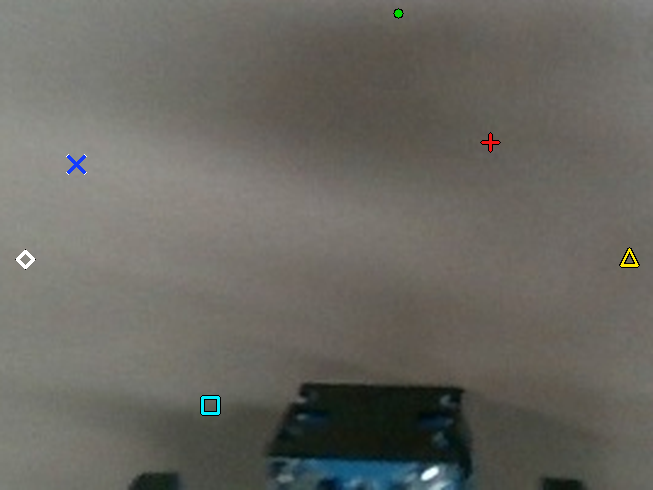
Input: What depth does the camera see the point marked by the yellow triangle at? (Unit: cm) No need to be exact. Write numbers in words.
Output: Seventeen centimetres
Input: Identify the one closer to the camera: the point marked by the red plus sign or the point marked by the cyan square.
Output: The point marked by the red plus sign
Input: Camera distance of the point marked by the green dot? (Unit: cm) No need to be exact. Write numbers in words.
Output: Sixteen centimetres
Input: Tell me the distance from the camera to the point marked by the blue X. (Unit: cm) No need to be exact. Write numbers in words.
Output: Eighteen centimetres
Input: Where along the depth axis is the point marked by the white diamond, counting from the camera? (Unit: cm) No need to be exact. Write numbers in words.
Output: Nineteen centimetres
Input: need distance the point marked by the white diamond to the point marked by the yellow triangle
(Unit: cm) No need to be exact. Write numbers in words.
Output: Twelve centimetres
